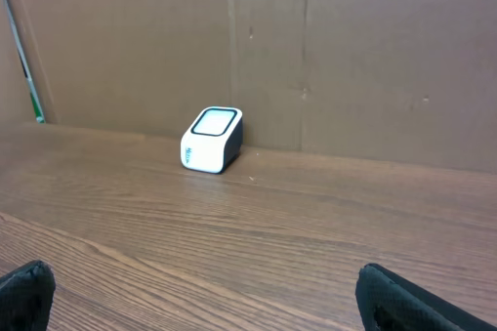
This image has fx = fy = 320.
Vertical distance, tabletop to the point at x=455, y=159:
1.5 centimeters
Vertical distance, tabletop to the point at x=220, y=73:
15.0 centimeters
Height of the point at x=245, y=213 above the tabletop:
0.0 centimeters
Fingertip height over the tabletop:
18.9 centimeters
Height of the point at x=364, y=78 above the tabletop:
14.4 centimeters
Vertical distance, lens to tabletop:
26.0 centimeters
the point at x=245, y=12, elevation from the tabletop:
26.1 centimeters
